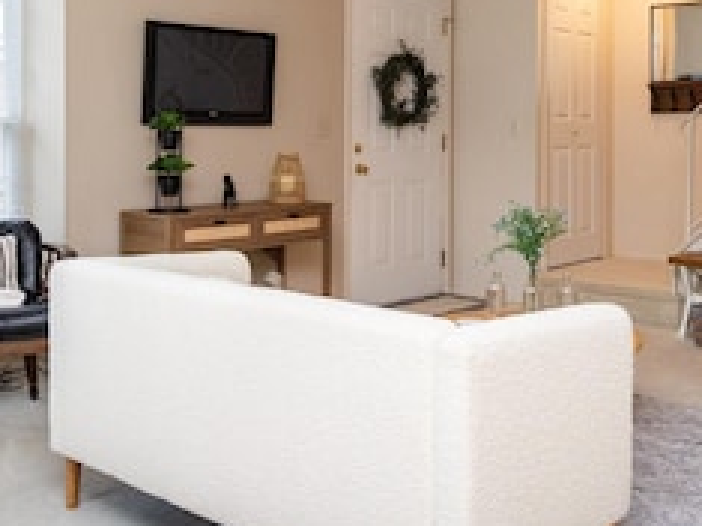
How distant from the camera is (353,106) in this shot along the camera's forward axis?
570 cm

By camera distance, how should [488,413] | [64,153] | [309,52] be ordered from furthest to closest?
[309,52]
[64,153]
[488,413]

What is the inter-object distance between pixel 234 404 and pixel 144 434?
393 mm

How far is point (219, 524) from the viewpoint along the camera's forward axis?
2.60 meters

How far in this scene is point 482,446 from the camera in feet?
6.19

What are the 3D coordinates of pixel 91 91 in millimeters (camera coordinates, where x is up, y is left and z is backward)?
(816, 1224, -4363)

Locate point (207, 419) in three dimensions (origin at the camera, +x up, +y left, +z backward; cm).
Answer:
(-37, 35, -235)

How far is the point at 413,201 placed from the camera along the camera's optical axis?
6215mm

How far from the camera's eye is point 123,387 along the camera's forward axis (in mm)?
2574

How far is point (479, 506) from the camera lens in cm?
191

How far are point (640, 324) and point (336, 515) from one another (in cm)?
381

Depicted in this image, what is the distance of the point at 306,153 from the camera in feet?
17.9

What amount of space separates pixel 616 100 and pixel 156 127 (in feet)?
12.0

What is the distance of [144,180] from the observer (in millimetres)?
4665

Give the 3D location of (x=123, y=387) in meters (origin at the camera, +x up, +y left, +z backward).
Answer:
(-0.32, 0.61, -2.57)

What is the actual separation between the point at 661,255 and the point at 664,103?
1068 mm

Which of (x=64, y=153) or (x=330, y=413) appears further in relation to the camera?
(x=64, y=153)

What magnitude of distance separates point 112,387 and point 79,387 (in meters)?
0.18

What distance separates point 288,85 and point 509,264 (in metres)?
1.89

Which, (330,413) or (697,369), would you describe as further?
(697,369)

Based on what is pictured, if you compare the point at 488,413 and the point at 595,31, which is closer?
the point at 488,413

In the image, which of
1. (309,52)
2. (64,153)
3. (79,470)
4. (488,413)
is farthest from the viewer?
(309,52)

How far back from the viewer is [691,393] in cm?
414
